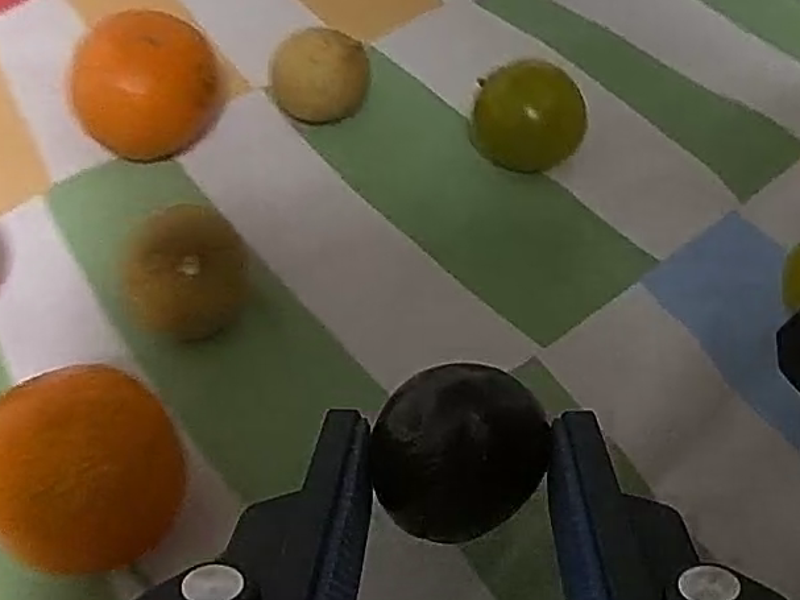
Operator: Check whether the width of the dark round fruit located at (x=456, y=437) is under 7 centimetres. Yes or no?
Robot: Yes
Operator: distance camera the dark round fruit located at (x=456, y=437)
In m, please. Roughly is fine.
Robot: The dark round fruit located at (x=456, y=437) sits about 0.11 metres away.
